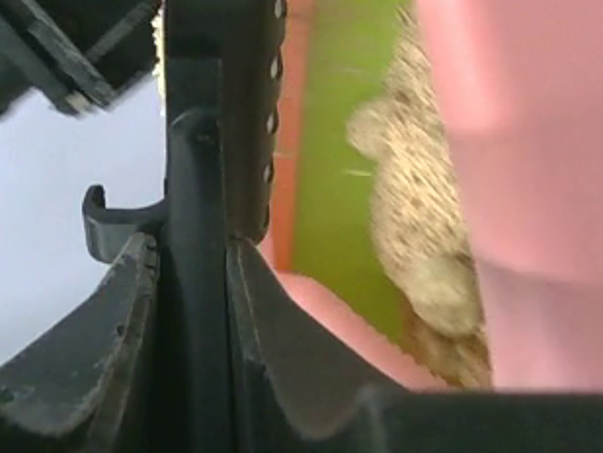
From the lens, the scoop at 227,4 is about 156mm away.
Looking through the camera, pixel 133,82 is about 330mm away.
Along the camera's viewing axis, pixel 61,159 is 796mm out.
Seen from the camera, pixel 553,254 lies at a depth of 136mm.
